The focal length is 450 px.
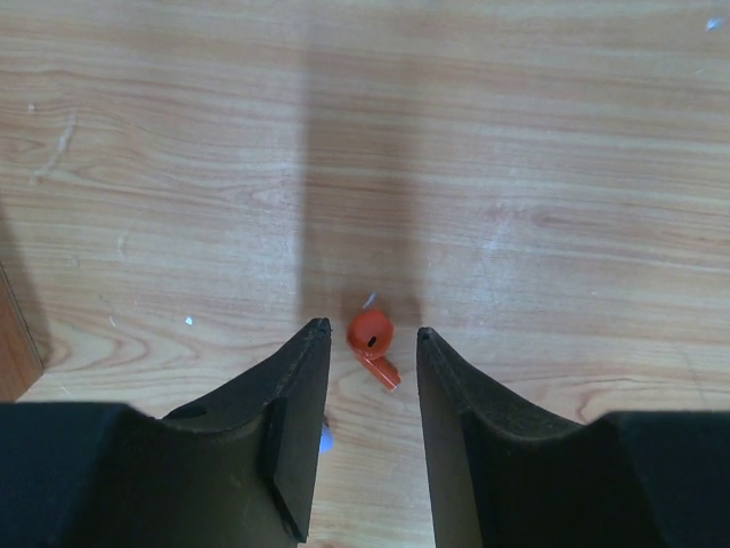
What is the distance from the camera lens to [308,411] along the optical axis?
10.4 centimetres

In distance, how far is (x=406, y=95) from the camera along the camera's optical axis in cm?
12.7

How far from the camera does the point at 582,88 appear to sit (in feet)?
0.415

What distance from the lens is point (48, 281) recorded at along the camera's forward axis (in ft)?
0.494

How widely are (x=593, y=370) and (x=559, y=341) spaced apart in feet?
0.064

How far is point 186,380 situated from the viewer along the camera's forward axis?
16.7 centimetres

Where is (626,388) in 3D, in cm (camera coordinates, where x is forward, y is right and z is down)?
(16.9, 9.7, 4.2)

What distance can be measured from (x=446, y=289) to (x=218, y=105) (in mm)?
91

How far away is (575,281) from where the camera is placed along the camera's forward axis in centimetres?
15.1

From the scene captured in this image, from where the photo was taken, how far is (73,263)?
0.485ft

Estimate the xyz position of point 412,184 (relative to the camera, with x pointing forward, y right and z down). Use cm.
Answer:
(13.8, 1.2, -2.9)

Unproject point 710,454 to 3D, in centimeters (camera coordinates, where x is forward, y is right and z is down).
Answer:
(3.2, 2.4, 1.3)

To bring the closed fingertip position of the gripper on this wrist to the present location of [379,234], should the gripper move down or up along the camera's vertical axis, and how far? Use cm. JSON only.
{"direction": "up", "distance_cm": 3.2}

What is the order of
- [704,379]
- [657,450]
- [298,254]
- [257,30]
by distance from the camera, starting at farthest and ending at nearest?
[704,379], [298,254], [257,30], [657,450]

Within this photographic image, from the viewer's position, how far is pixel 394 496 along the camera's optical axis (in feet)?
0.627

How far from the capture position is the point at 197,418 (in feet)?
0.225

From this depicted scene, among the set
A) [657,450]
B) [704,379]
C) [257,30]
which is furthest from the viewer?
[704,379]

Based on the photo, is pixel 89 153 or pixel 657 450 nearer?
pixel 657 450

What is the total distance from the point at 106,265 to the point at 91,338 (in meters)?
0.031

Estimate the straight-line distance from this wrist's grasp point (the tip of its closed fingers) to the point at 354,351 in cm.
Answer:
1.4

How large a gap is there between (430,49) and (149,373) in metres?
0.147

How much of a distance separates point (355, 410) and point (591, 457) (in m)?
0.145

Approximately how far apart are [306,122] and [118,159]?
0.193 feet

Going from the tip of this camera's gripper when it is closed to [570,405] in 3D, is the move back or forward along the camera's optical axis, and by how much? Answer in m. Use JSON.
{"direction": "forward", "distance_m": 0.023}

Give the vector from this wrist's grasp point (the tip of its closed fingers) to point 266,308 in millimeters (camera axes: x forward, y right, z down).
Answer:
(6, -36, -8)

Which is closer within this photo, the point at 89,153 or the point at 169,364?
the point at 89,153

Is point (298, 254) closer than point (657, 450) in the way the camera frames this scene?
No
